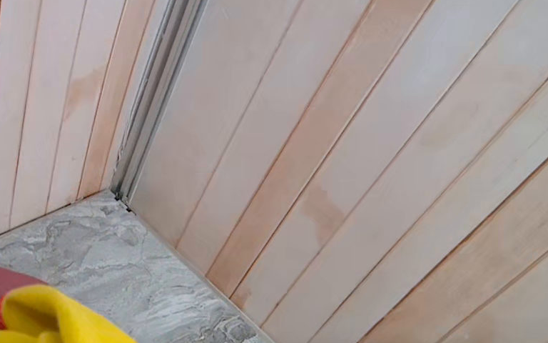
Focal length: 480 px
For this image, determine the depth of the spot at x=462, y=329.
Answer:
66.9 cm.
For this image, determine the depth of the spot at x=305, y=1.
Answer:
64.6 cm.
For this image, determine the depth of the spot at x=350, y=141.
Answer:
66.3 cm.
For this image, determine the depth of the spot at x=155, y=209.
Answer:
79.9 cm.
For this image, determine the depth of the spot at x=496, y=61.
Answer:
59.6 cm.
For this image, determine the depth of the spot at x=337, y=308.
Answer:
72.3 cm.
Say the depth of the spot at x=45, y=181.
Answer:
62.8 cm.
